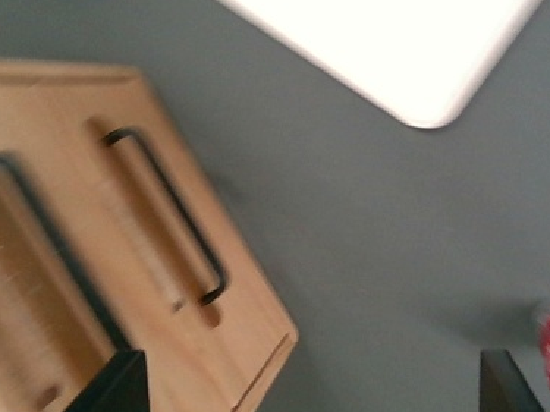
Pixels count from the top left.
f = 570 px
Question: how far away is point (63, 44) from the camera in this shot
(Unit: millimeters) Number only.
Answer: 652

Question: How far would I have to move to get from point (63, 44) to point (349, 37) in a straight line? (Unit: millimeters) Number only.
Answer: 325

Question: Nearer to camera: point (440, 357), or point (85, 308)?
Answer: point (85, 308)

